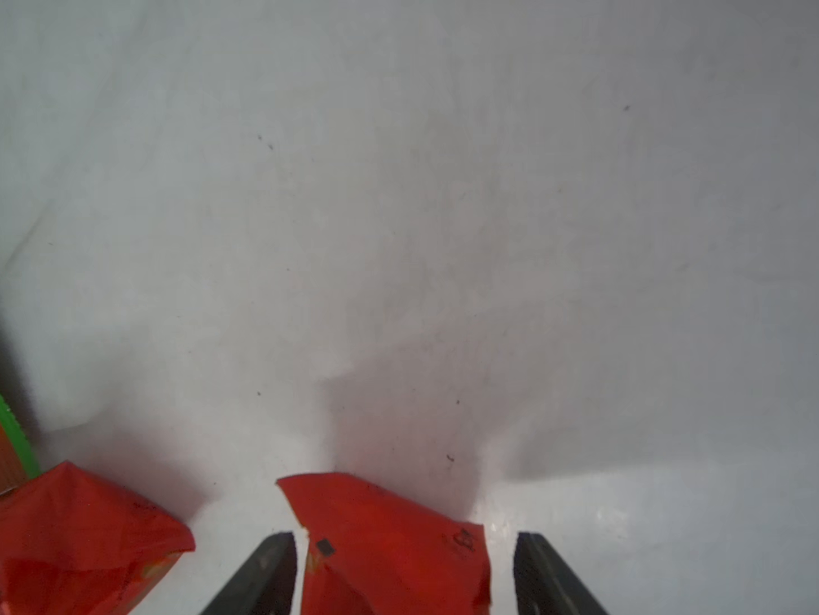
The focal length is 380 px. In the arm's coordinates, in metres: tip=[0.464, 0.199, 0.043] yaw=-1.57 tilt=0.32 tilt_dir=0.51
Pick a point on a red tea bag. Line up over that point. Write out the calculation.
Red tea bag: pixel (393, 580)
Where the gripper would land: (411, 555)
Gap right in the picture ≈ -0.001 m
Gap up in the picture ≈ 0.008 m, after correcting for the viewing angle (in raw pixels, the point is below the landing spot)
Picture right, in the arm's axes = (cos(yaw), sin(yaw)) = (cos(-1.57), sin(-1.57)) = (0.001, -1.000)
Picture up, in the arm's axes = (-sin(yaw), cos(yaw)) = (1.000, 0.001)
Move = gap right · picture right + gap up · picture up = -0.001 · (0.001, -1.000) + 0.008 · (1.000, 0.001) = (0.008, 0.001) m
New position = tip + move = (0.464, 0.199) + (0.008, 0.001) = (0.472, 0.200) m
Distance to move = √(0.008² + 0.001²) = 0.008 m
Lined up to begin with (within 0.02 m)? 0.008 < 0.02, so yes
